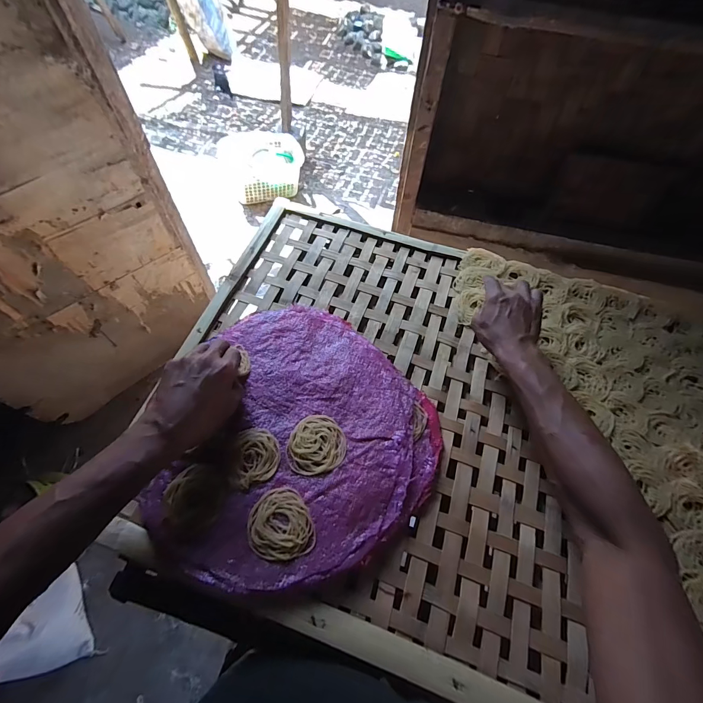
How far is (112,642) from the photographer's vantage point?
1063mm

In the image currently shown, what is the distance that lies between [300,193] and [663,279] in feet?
5.762

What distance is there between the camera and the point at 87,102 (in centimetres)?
79.5

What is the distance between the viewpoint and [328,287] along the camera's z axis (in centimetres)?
62.0

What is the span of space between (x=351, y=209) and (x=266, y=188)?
1.581 ft

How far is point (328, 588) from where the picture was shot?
0.397 meters

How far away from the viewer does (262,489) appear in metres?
0.424

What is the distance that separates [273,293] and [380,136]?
235.3 centimetres

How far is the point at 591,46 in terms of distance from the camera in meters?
0.664

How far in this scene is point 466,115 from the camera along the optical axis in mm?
791

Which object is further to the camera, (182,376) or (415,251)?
(415,251)

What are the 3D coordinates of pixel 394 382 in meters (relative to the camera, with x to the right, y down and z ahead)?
(0.061, 0.044, 0.517)

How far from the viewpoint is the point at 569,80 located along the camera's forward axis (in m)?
0.710

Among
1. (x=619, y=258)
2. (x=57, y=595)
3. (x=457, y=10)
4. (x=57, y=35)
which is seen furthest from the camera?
(x=57, y=595)

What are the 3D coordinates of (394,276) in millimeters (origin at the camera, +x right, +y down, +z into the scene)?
(76, -132, 639)

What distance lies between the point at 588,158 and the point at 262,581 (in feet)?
3.231

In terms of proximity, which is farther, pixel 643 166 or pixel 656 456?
pixel 643 166

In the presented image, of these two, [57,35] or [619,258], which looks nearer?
[57,35]

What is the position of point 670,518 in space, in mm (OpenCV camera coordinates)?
(391, 205, 445)

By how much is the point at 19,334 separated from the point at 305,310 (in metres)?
0.978

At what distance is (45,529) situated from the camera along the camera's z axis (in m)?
0.297

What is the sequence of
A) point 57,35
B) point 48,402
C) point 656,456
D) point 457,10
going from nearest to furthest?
1. point 656,456
2. point 457,10
3. point 57,35
4. point 48,402

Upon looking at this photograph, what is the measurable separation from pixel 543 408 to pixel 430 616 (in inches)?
10.13
